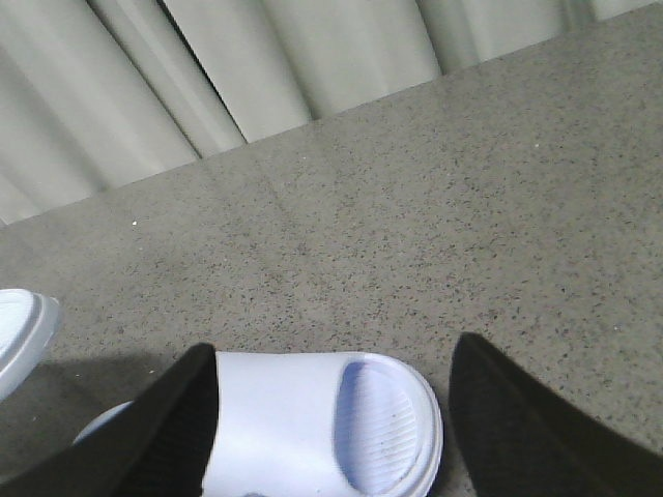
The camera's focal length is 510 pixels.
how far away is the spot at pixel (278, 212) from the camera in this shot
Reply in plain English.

50.6 cm from the camera.

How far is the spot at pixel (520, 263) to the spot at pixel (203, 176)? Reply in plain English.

It comes to 43.9 cm.

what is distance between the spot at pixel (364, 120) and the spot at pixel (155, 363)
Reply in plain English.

That's roughly 34.4 cm.

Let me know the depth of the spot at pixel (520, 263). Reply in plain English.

Its depth is about 33.1 cm.

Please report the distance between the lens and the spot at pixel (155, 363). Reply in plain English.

Roughly 40.2 cm.

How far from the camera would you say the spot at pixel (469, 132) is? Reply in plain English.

Somewhere near 47.4 cm.

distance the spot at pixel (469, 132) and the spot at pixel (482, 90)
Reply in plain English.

Straight line: 7.8 cm.

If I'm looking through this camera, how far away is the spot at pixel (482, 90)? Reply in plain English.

Close to 52.5 cm.

